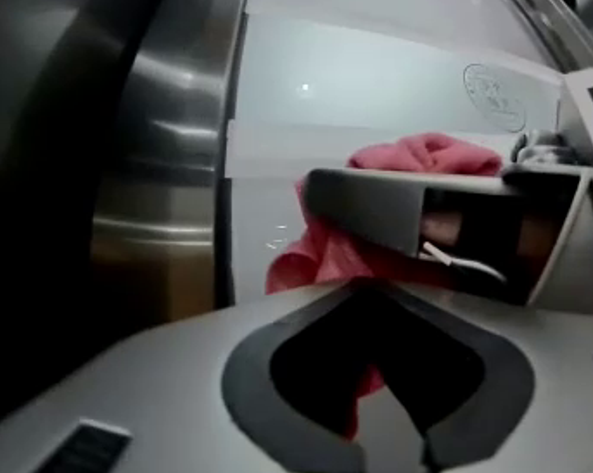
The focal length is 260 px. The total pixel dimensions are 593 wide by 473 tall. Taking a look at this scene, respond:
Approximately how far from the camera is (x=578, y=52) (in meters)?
0.254

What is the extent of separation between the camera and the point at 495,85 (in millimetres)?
275

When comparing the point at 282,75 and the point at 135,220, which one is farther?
the point at 282,75

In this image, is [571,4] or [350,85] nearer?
[350,85]

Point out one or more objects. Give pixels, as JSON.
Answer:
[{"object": "cloth", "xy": [420, 152]}]

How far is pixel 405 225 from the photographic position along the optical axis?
0.087 meters

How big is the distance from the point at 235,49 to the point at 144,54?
3.31 inches

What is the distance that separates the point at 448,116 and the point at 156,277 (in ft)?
1.048

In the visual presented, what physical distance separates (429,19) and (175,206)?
0.434 meters

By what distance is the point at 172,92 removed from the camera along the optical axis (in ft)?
0.604

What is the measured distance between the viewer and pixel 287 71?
8.44 inches

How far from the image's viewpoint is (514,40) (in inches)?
12.71

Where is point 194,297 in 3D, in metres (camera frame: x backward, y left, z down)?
(-0.174, 0.065, 0.041)

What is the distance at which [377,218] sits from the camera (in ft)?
0.312

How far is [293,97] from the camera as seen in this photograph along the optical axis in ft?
0.695

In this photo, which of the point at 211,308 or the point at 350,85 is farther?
the point at 350,85

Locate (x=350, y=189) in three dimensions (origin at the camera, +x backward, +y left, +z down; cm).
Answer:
(-10.3, -2.2, -1.9)

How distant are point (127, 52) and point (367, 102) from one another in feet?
0.745
